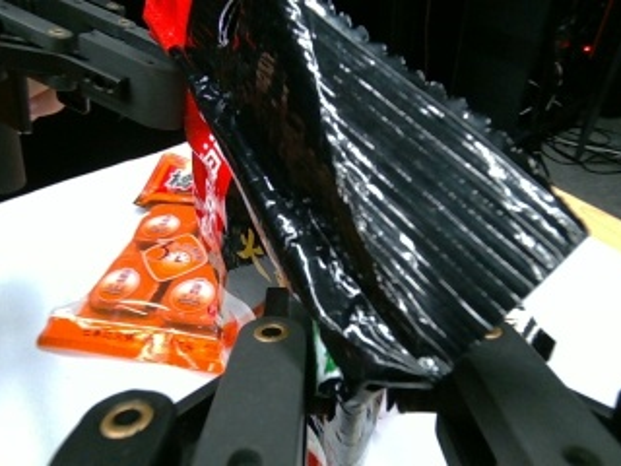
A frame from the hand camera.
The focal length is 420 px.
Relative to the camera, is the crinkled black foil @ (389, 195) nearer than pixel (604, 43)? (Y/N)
Y

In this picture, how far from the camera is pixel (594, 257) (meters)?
0.383 m

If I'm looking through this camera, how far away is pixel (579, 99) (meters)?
1.760 m

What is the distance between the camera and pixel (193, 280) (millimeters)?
357 mm

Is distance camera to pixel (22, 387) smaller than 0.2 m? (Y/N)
N

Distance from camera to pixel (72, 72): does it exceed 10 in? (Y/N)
N

